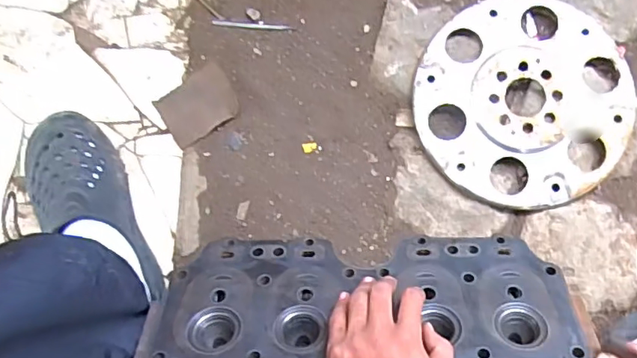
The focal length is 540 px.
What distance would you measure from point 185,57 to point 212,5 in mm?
76

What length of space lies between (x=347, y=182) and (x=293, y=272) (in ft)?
0.527

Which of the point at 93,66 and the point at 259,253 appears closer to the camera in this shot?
the point at 259,253

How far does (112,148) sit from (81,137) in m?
0.045

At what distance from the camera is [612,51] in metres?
0.654

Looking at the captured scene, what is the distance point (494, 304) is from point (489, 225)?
148 millimetres

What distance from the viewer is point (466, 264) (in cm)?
55.8

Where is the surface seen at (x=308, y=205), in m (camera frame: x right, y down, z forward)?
(-0.011, 0.035, 0.681)

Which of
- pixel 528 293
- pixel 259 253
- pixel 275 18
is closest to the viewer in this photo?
pixel 528 293

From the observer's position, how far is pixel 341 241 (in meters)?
0.672

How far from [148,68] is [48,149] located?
16.0cm

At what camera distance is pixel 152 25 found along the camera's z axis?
730 millimetres

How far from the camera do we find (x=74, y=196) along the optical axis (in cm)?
62.0

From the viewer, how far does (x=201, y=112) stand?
70.6cm

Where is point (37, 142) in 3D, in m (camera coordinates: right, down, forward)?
(-0.328, -0.041, 0.663)

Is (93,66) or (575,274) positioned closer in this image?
(575,274)

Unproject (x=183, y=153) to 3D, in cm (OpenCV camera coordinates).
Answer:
(-17.0, -3.1, 70.2)

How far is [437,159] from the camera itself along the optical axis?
0.648 metres

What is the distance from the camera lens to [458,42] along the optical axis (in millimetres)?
678

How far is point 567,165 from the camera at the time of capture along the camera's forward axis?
2.088 ft

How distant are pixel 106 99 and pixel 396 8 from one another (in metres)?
0.387

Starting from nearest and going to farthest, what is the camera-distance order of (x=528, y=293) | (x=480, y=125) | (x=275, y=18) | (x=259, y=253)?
(x=528, y=293) < (x=259, y=253) < (x=480, y=125) < (x=275, y=18)

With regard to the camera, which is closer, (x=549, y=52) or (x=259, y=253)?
(x=259, y=253)
